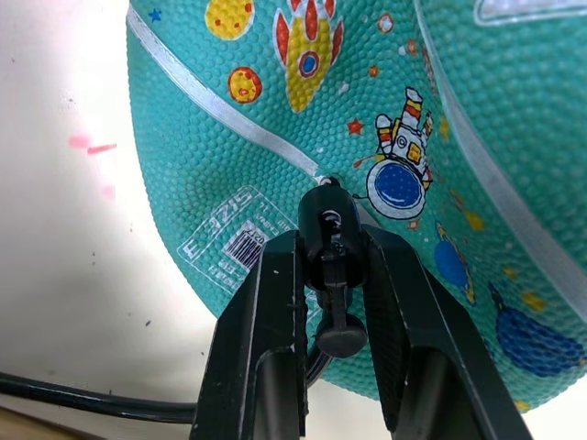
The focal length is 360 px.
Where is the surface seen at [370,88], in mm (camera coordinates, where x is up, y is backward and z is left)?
(38, -106, -22)

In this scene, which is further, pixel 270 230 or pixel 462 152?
pixel 270 230

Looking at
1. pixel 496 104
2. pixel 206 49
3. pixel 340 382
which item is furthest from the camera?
pixel 340 382

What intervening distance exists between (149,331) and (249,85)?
129 millimetres

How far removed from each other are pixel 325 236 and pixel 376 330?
0.081ft

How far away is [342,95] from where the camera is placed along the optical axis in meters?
0.108

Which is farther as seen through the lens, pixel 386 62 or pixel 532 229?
pixel 386 62

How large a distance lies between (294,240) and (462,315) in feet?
0.135

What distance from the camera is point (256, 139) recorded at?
106 millimetres

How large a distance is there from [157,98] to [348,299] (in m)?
0.075

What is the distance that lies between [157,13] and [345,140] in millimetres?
63

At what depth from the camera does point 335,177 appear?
121mm

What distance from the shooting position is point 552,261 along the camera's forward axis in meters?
0.065

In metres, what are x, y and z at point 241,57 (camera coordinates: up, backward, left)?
(0.041, -0.091, 0.013)

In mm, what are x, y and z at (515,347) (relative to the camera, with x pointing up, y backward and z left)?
(-29, -79, -49)

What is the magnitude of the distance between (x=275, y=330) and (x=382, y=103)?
0.076 m

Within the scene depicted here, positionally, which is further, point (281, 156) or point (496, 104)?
point (281, 156)

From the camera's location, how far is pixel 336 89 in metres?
0.106

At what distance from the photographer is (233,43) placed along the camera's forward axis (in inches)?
3.50

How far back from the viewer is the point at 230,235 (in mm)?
119

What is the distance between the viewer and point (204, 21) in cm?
8.7

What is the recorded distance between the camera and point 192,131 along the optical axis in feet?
0.330

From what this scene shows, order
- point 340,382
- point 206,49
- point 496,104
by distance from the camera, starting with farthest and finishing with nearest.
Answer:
point 340,382 → point 206,49 → point 496,104
